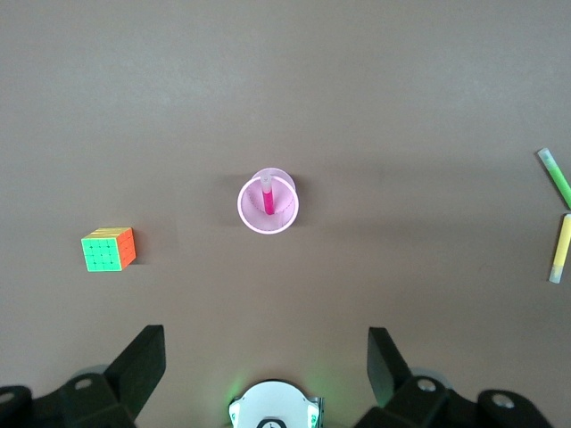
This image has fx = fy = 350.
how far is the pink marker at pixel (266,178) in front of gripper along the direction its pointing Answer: 13.3 in
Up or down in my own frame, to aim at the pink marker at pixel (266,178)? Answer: Up
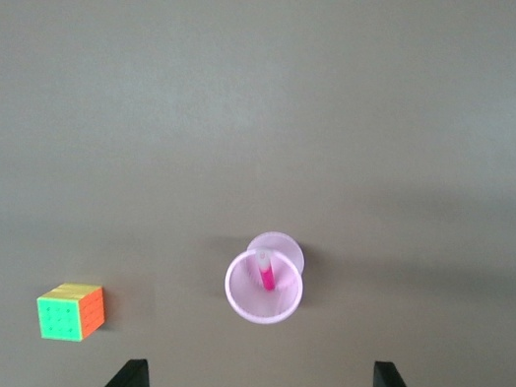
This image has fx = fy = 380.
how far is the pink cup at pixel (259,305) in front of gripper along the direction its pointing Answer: 12.4 in
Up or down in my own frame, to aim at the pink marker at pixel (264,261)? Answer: Up
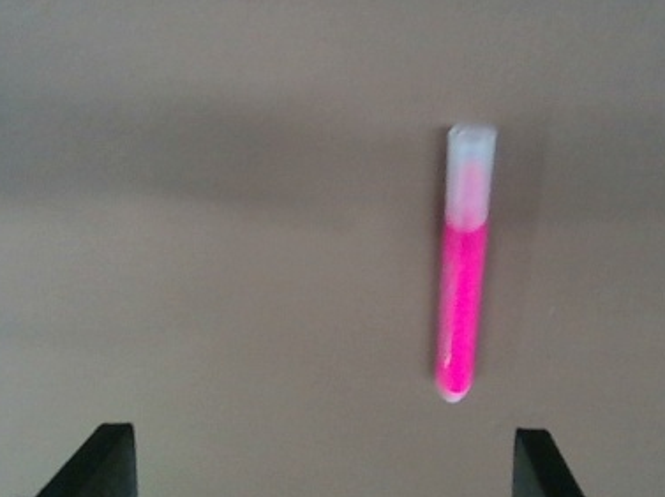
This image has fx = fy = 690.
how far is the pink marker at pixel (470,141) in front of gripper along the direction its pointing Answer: 2.9 in
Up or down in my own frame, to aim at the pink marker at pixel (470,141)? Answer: Up
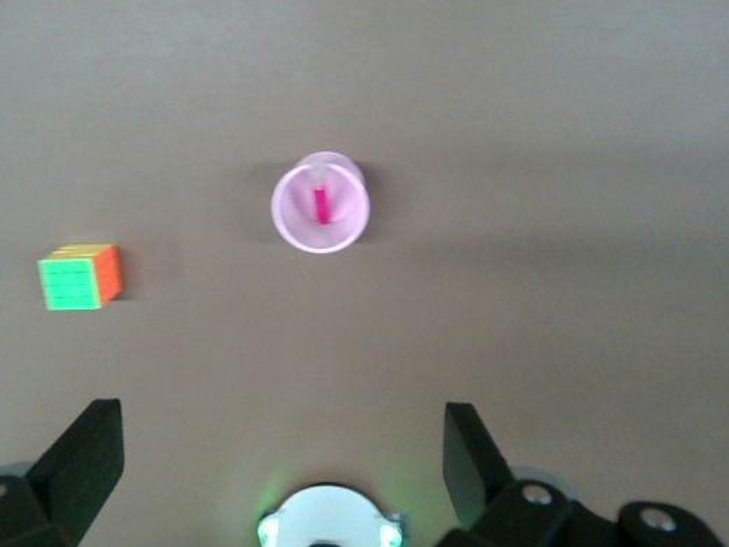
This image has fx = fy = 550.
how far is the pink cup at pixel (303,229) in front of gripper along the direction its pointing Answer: 16.2 in
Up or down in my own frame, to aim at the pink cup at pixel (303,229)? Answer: Up
